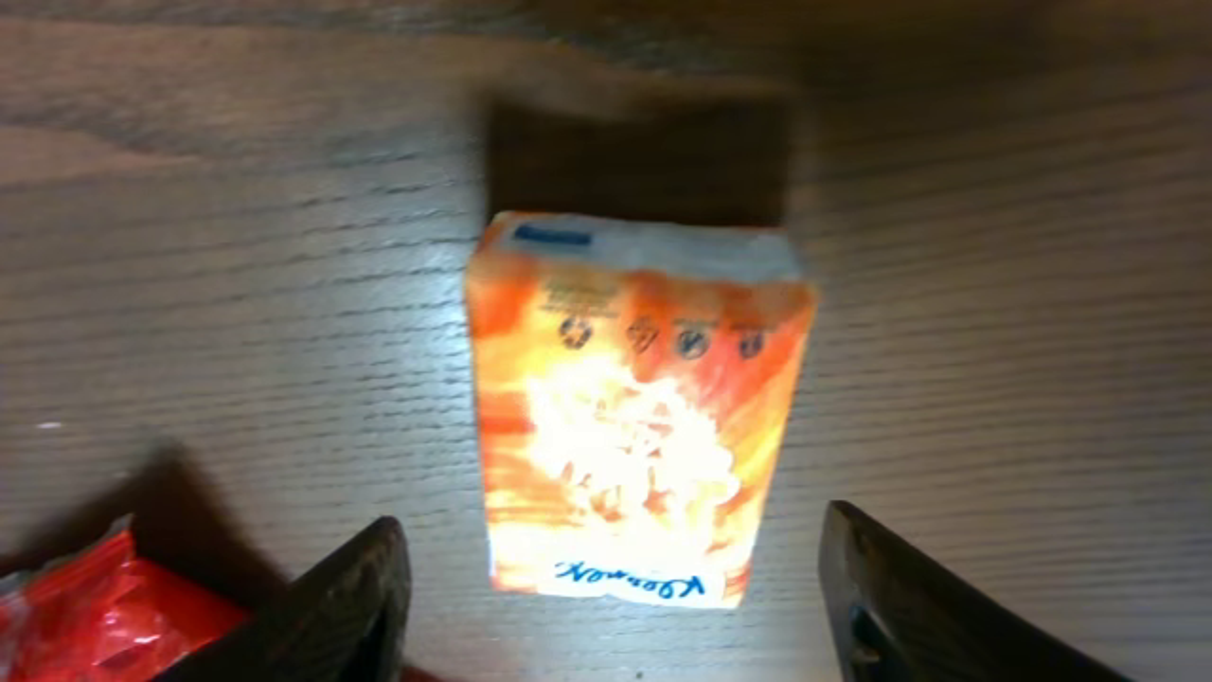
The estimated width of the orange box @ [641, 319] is 1.9 inches.
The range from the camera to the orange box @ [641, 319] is 3.4 inches.
